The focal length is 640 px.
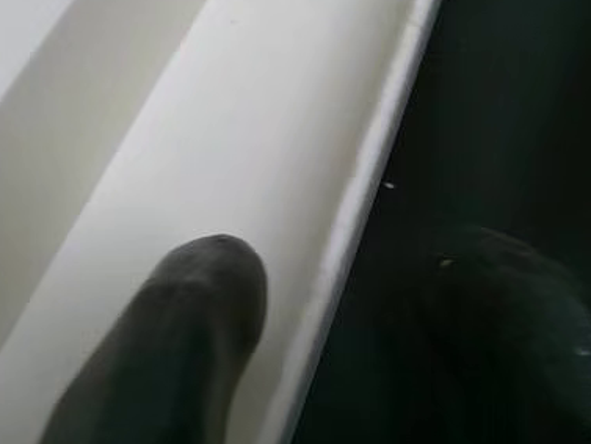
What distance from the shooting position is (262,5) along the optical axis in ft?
0.56

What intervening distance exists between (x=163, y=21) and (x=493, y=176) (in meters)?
0.09

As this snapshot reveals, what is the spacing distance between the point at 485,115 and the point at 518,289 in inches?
3.05

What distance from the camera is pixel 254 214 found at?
131 millimetres

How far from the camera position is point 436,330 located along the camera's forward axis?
0.09 m

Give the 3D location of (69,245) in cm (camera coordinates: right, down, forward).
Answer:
(-4.8, 0.5, 13.4)

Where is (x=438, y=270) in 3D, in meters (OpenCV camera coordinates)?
(0.019, 0.007, 0.086)

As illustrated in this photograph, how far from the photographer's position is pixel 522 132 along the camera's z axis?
13.6 cm

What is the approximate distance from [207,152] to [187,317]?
0.08 metres

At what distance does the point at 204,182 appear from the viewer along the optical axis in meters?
0.14

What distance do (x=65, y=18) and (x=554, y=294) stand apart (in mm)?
118

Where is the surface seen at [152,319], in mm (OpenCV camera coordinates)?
(-15, 11, 69)

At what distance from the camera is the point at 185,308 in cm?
7.1

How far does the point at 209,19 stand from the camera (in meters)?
0.17

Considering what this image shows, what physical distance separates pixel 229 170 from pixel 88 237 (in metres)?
0.03

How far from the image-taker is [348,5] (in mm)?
167

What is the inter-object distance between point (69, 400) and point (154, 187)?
84 millimetres

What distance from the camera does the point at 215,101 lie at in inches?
6.11
